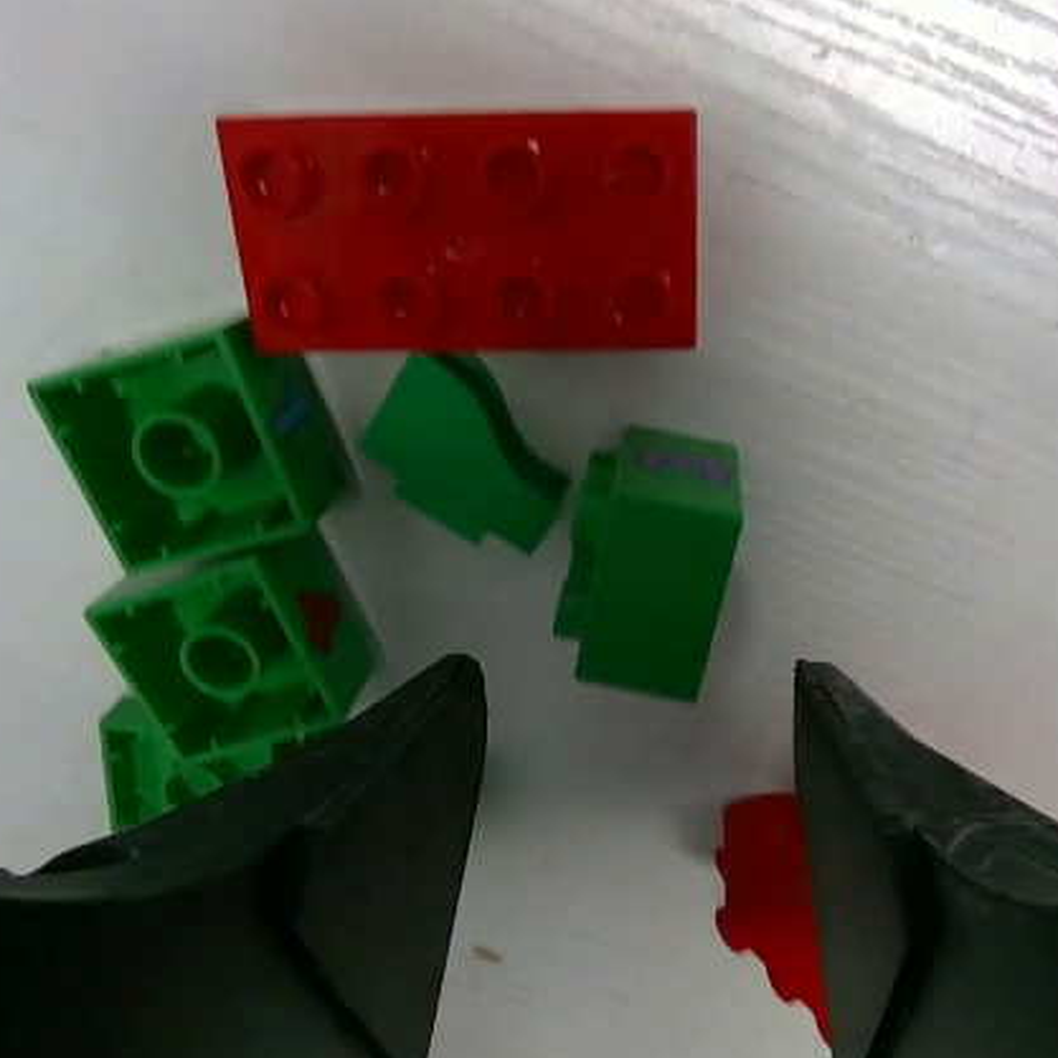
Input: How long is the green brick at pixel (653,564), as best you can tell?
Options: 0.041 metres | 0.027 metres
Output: 0.041 metres
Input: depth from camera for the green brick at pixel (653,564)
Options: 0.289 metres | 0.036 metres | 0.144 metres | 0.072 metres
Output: 0.144 metres
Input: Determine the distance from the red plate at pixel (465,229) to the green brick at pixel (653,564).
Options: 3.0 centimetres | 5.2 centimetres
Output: 5.2 centimetres
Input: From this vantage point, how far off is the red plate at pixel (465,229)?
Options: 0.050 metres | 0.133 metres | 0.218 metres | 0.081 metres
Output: 0.133 metres
